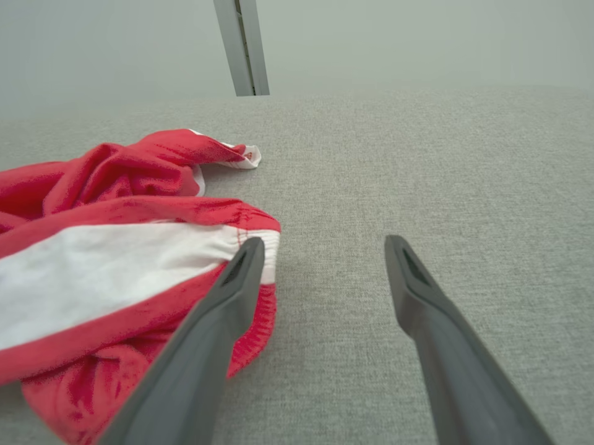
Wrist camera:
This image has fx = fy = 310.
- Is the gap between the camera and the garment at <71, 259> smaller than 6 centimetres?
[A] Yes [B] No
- B
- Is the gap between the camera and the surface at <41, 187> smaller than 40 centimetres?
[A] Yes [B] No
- A
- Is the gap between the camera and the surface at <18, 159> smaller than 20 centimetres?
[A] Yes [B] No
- B
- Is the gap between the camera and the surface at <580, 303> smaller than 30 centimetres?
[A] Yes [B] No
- A
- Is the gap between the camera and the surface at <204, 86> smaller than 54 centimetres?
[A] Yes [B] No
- B
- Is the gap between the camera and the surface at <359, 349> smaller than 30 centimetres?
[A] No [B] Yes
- B
